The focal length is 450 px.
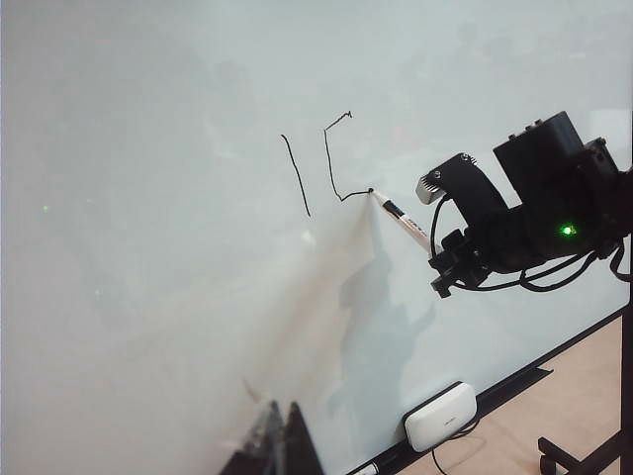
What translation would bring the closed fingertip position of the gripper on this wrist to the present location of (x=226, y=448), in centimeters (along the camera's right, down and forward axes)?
(-11.5, 22.6, 47.1)

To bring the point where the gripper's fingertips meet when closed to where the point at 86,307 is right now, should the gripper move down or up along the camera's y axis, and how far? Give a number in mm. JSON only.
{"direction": "down", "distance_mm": 32}

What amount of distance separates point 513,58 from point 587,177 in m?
0.379

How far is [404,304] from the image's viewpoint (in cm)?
64.6

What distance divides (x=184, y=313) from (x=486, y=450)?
1.327 m

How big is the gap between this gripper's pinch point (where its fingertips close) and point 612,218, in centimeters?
33.3

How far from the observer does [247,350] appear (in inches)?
21.71

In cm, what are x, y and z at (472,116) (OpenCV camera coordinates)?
(20.6, -17.1, 63.0)

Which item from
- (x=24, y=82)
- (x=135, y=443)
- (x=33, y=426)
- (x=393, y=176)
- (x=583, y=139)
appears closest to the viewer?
(x=24, y=82)

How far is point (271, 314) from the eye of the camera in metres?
0.555

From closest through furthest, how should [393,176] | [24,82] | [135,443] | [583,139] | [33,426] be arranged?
[24,82] < [33,426] < [135,443] < [393,176] < [583,139]

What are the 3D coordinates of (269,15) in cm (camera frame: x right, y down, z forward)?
(-5.9, -23.6, 47.7)

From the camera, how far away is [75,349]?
1.521 ft

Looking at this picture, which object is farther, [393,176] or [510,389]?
[510,389]

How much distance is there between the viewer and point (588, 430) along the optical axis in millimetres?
1453

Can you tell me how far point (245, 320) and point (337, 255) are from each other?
14.1 cm

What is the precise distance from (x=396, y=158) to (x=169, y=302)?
330 mm

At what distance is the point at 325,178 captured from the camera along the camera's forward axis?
1.797ft

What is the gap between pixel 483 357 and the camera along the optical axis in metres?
0.746

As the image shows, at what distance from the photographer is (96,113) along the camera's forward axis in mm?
427

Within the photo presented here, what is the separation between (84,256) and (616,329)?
6.886ft

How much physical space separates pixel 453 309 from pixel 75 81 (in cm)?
57.0

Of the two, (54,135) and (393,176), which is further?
(393,176)

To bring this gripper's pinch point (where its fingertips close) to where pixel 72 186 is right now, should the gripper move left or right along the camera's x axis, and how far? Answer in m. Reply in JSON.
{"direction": "left", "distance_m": 0.232}

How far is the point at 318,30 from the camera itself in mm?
504

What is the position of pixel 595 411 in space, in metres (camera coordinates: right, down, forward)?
(0.917, 0.584, 1.524)

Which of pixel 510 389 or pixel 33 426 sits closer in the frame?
pixel 33 426
